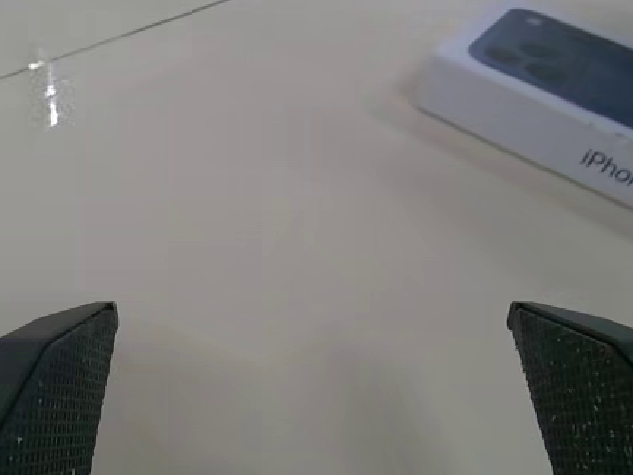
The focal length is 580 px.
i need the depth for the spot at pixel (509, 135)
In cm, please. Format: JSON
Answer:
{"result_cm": 24.7}
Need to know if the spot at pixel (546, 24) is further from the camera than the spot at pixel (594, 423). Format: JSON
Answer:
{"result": true}
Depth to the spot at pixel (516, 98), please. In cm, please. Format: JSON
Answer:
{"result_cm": 23.7}
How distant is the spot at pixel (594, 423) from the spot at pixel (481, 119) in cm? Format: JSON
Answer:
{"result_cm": 18.6}
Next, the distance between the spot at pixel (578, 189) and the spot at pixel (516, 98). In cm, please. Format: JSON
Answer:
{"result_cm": 5.3}
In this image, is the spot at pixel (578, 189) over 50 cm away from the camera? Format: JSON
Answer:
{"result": false}
